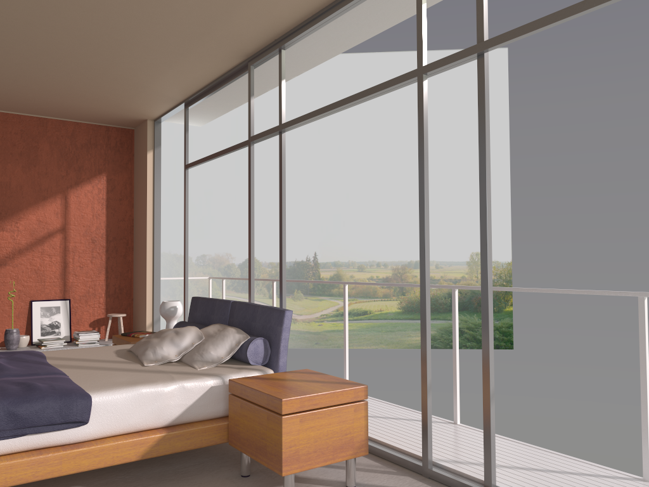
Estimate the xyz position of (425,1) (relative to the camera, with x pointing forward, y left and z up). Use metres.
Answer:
(3.38, -0.61, 1.46)

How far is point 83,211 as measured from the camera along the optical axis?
7409 millimetres

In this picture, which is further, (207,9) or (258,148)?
(258,148)

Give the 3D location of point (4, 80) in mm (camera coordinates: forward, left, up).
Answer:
(5795, 3297, 1676)

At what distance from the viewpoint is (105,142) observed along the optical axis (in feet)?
24.9

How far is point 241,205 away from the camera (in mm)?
24461

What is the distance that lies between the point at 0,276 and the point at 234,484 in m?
5.10

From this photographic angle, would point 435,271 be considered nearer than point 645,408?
No

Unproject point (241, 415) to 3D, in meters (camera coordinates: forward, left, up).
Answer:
(3.22, 0.48, -0.98)

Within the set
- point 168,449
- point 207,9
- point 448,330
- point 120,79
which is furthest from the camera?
point 448,330

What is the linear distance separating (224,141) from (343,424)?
22.7 m

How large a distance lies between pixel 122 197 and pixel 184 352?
4.40 metres

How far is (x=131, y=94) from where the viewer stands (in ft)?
20.6

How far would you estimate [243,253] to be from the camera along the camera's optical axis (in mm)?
24383

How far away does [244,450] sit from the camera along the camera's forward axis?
3168 millimetres

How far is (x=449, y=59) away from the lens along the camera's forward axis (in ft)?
10.4

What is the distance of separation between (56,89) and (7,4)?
2084 millimetres

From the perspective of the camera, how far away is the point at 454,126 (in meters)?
23.8

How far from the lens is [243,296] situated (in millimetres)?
24300

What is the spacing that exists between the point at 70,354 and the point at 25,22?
2.62 metres

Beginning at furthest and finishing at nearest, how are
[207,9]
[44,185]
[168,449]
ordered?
[44,185] > [207,9] > [168,449]

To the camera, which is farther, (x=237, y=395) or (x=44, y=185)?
(x=44, y=185)

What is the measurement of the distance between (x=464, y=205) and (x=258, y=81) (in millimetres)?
19000
